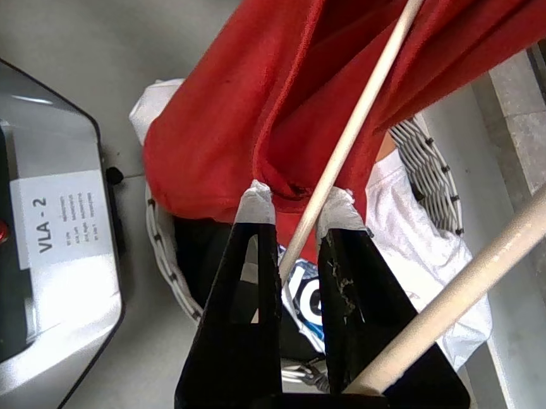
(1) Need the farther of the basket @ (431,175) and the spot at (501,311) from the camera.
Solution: the spot at (501,311)
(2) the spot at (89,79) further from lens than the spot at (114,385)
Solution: yes
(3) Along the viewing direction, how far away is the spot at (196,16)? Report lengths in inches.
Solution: 33.8 inches
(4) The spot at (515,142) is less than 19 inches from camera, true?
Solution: no
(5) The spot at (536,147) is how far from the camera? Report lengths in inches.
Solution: 26.0 inches
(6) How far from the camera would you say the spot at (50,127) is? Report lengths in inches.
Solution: 18.9 inches
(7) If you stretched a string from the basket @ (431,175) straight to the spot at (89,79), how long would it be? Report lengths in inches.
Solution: 24.5 inches
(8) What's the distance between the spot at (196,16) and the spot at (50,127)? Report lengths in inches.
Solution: 19.6 inches
